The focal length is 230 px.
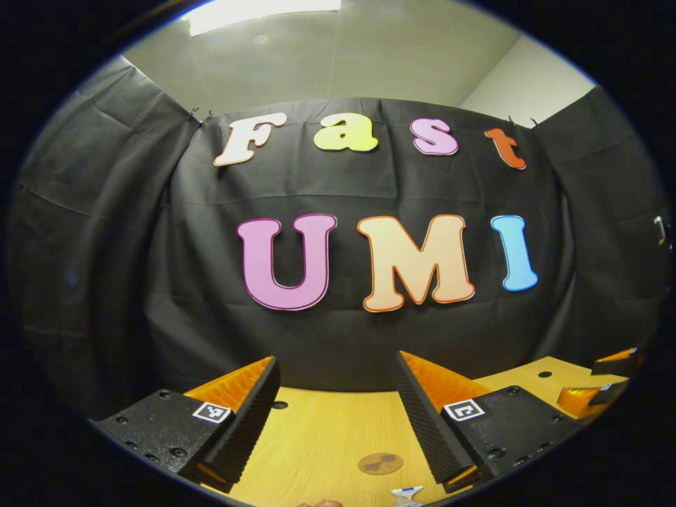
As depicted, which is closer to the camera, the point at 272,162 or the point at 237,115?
the point at 272,162

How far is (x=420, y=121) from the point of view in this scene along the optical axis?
78.4cm

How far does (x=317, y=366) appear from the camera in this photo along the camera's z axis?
1.980 feet

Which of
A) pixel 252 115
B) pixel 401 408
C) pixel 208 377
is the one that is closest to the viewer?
pixel 401 408

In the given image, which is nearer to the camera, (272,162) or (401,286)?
(401,286)

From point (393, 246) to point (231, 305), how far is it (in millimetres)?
538

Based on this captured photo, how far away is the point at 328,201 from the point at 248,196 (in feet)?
0.948

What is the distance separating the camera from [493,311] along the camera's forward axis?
0.560 m

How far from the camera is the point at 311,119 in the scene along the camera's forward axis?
82.0 centimetres

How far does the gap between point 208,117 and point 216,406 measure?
4.708ft

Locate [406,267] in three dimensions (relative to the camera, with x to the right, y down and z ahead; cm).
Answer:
(19.3, 4.5, 61.0)

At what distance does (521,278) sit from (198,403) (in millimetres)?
833

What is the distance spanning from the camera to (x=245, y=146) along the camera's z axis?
2.643 feet

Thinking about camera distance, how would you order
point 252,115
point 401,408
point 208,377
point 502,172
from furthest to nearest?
point 252,115, point 502,172, point 208,377, point 401,408

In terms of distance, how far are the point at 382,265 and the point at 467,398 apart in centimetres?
55.1

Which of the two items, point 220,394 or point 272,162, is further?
point 272,162

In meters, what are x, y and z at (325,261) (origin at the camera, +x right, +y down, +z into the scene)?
(-0.035, 0.026, 0.629)

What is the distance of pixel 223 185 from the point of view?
0.747 m

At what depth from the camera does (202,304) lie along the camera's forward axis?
0.629 meters

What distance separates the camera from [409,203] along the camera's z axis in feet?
2.183

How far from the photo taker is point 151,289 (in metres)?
0.585

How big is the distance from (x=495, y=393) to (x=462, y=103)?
2277mm

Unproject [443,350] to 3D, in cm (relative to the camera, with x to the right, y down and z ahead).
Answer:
(32.1, 33.0, 56.8)
